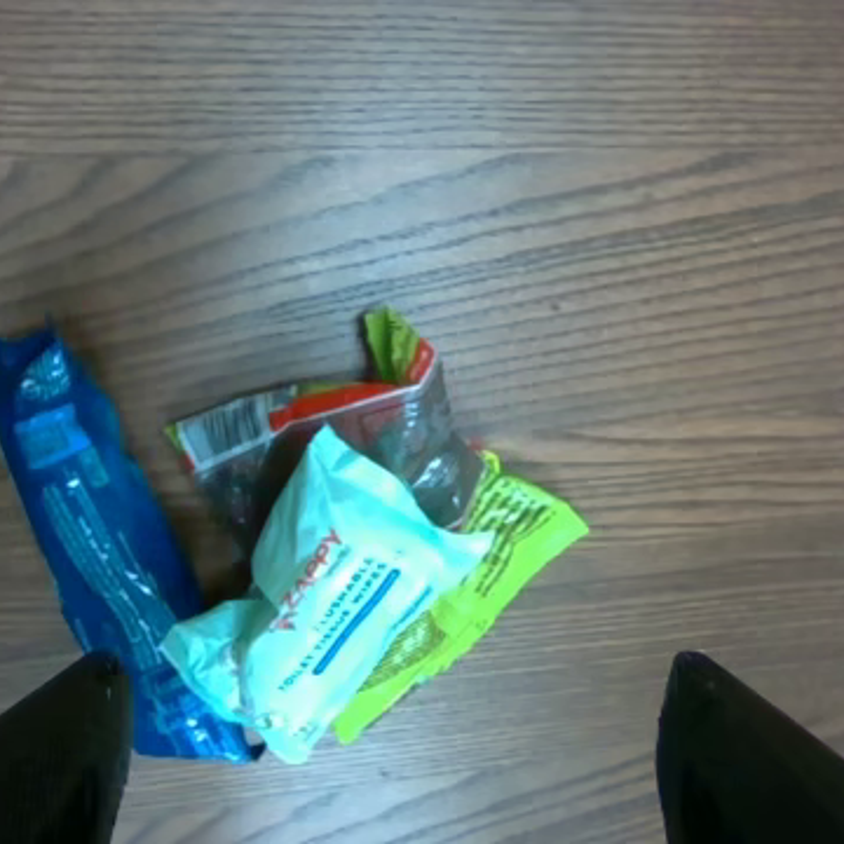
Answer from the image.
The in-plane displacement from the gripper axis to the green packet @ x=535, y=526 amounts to 65 millimetres right and 112 millimetres down.
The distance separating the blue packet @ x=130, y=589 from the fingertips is 215 millimetres.
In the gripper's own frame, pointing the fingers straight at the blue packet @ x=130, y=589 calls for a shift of 96 millimetres left and 110 millimetres down.
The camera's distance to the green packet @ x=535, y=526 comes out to 329 millimetres.
